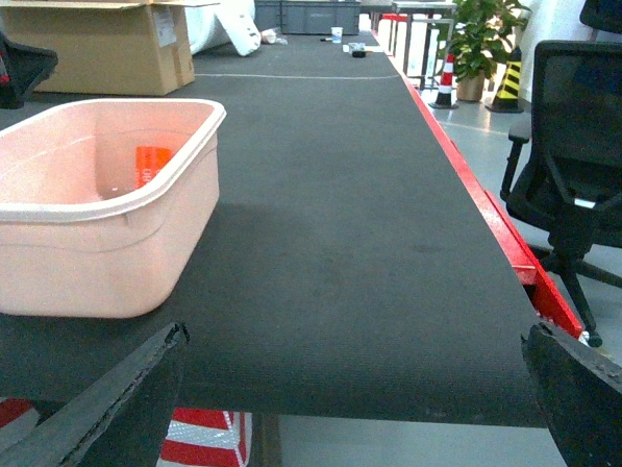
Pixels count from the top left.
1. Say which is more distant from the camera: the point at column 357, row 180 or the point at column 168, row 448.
The point at column 168, row 448.
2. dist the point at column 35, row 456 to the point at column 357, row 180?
Around 709 millimeters.
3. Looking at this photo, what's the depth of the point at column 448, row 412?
Around 386 millimeters.
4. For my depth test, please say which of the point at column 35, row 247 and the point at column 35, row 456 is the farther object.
The point at column 35, row 247.
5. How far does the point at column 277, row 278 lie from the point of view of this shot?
Around 490 millimeters.
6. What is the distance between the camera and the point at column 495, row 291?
Around 467 millimeters.
